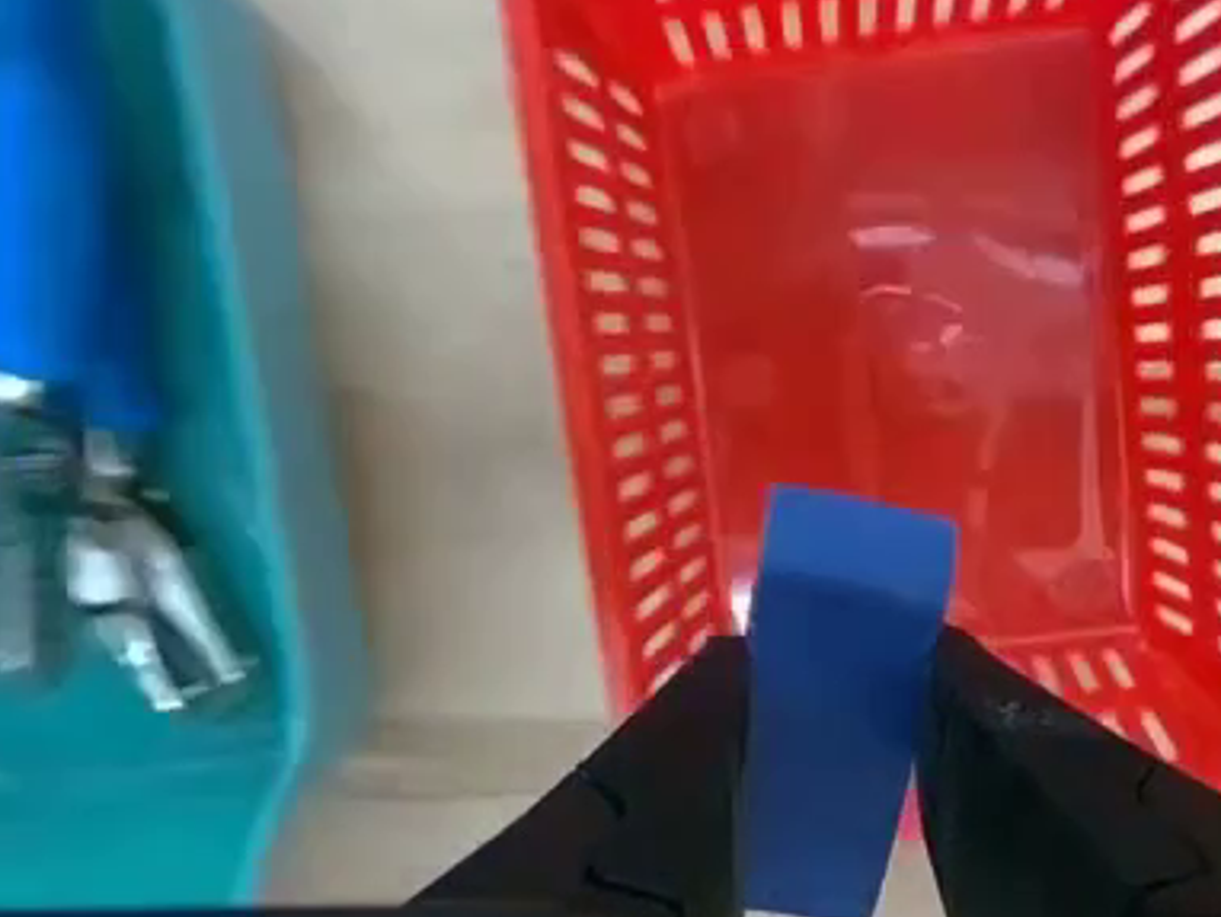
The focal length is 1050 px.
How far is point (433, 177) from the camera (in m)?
0.219
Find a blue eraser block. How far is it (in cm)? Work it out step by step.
Position in the image: (861, 557)
Endpoints: (795, 912), (868, 503)
Span in pixels = sqrt((868 - 795)^2 + (912 - 503)^2) = 415 px
Physical span: about 4.4 cm
Depth = focal length * physical span / span in pixels = 1050 * 4.4 / 415 = 11.1 cm
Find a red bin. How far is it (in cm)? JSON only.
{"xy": [918, 158], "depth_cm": 20.9}
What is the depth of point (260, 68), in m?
0.205
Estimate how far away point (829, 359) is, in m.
0.217
